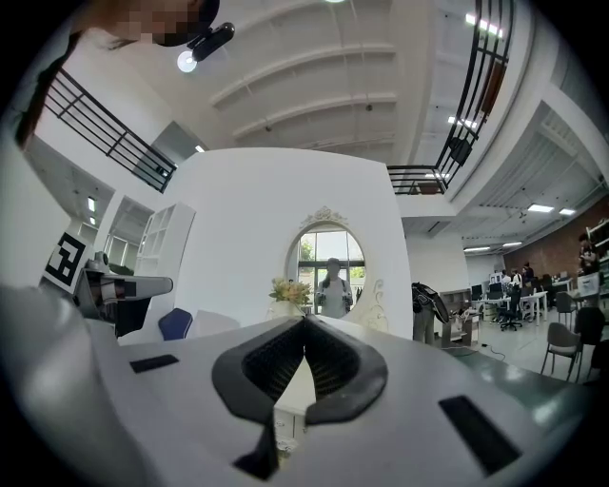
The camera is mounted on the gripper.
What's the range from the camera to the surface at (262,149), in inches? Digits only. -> 50.6
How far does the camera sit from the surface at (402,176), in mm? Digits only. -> 2500
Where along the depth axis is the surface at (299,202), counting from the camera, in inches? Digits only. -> 35.0
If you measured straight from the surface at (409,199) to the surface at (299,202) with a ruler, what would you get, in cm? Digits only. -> 227.2
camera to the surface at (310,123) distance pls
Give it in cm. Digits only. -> 371.8
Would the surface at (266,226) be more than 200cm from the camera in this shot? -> No
